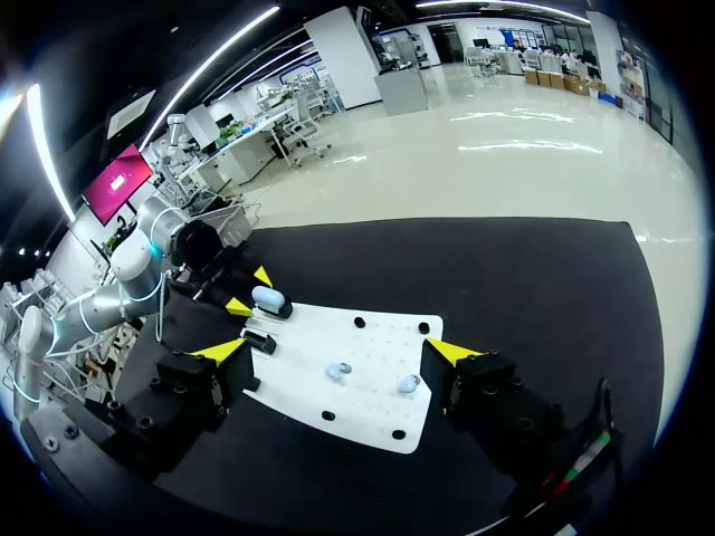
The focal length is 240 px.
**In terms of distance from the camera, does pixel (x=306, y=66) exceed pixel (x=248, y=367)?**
yes

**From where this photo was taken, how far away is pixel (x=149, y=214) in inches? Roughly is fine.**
12 inches

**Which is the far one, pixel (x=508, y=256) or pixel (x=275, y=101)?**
pixel (x=275, y=101)

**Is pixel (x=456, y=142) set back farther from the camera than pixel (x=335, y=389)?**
yes

